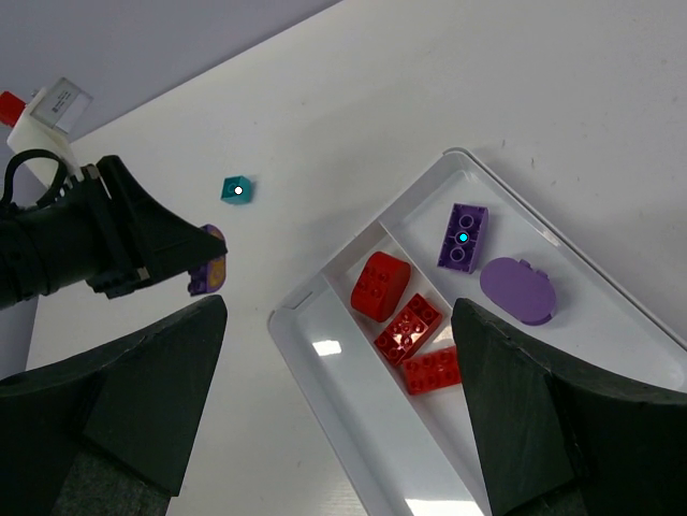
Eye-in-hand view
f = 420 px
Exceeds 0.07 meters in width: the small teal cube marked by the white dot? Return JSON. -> {"value": false}
